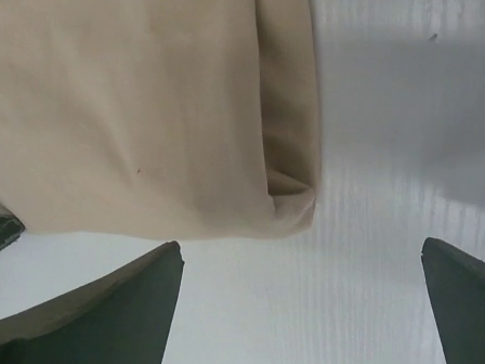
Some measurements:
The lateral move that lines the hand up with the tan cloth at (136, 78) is 3 inches left.
